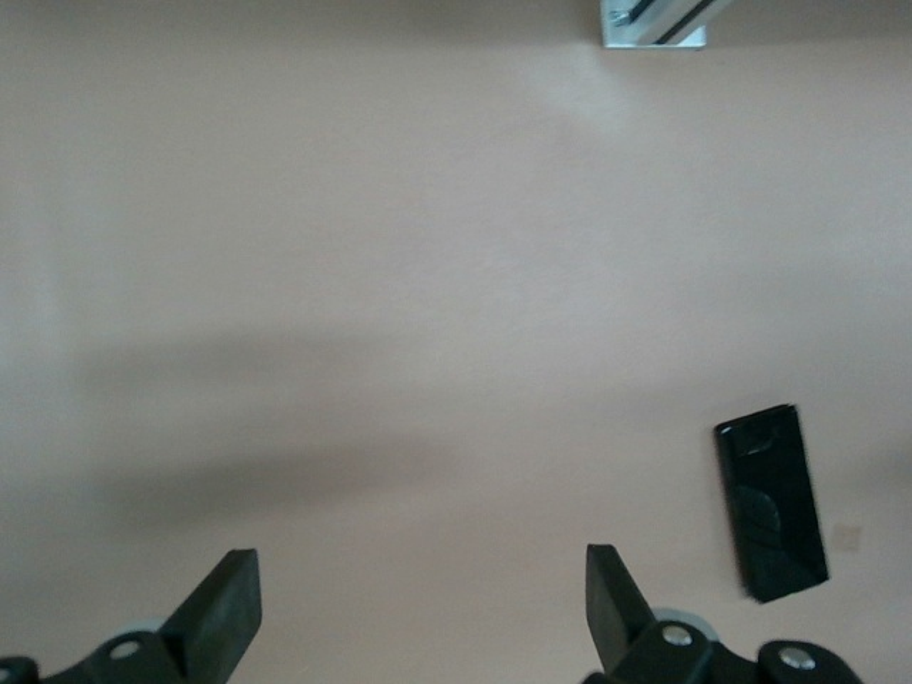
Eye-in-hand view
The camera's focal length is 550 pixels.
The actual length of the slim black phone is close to 0.160 m.
